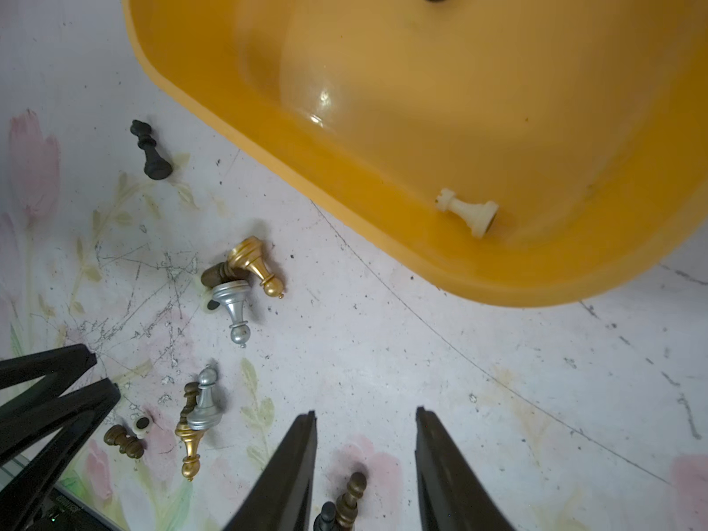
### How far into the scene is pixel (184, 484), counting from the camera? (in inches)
11.2 in

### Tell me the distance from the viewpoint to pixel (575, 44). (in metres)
0.122 m

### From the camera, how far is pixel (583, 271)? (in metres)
0.083 m

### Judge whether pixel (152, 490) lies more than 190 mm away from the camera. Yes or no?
yes

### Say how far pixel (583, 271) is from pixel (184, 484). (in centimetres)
35.5 cm

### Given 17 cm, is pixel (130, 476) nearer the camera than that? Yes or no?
no

